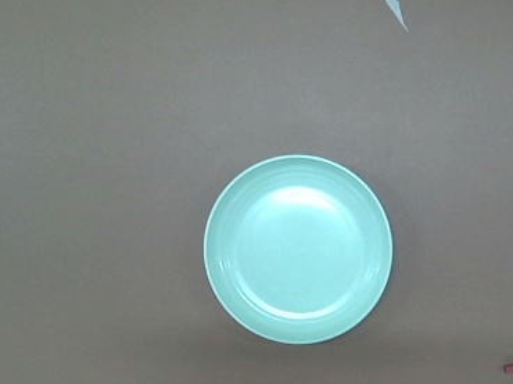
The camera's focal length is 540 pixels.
(1) Ignore everything else; how wide is the green plate?
1: 7.7 inches
2: 13.3 inches
Solution: 1
(2) distance camera the green plate
1: 62.9 inches
2: 22.7 inches
3: 37.8 inches
4: 104.7 inches
Solution: 2
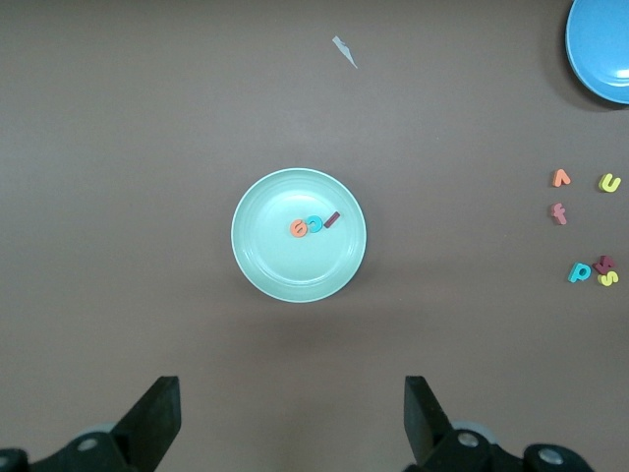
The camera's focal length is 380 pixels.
(3) distance camera the green plate
1: 7.4 inches
2: 13.0 inches
3: 22.8 inches
4: 4.2 inches
Solution: 3
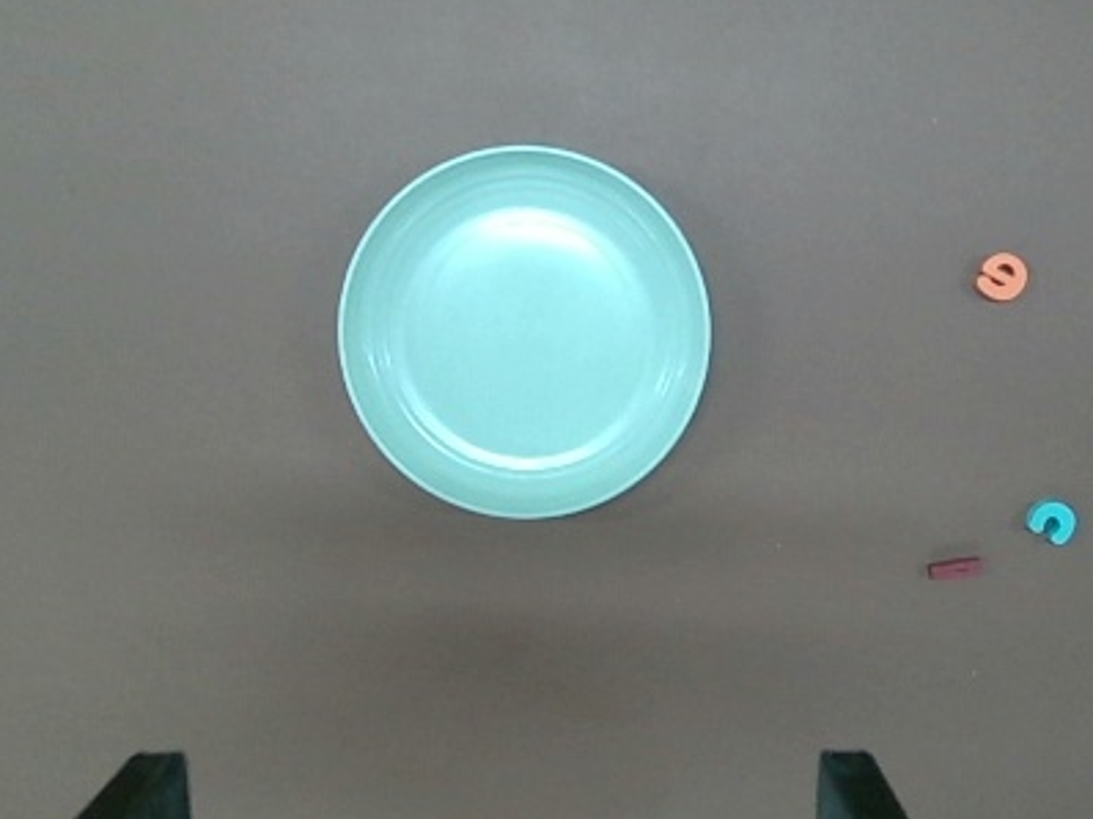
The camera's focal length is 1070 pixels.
(4) distance camera the green plate
1: 38.8 inches
2: 22.8 inches
Solution: 2
